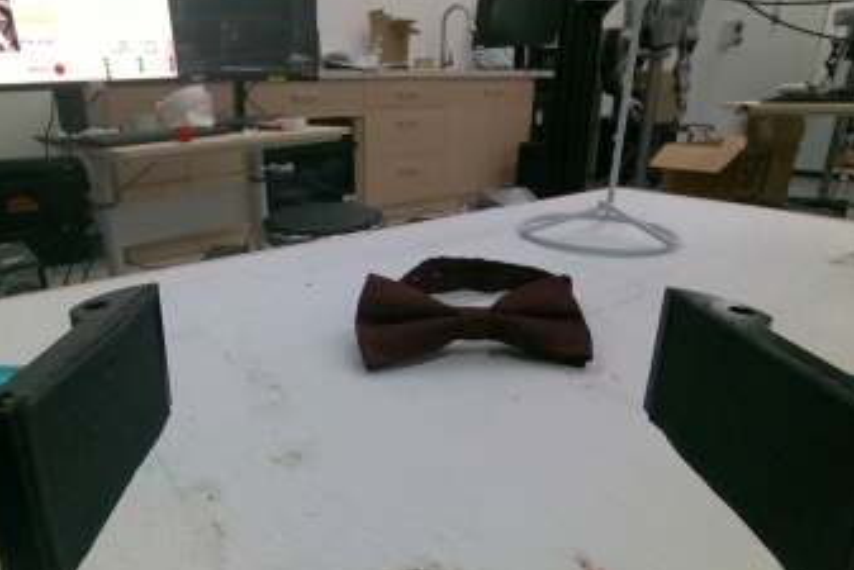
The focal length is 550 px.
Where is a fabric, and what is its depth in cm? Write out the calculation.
Pixel: (409, 325)
Edge pixels: (358, 314), (581, 311)
Span in the image = √((581 - 358)² + (314 - 311)²) = 223 px
Physical span ≈ 12.0 cm
Distance from the camera = focal length · physical span / span in the image = 550 · 12.0 / 223 = 29.6 cm
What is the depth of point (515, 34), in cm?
329.1
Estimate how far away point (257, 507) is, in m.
0.191
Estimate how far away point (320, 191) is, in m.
3.081
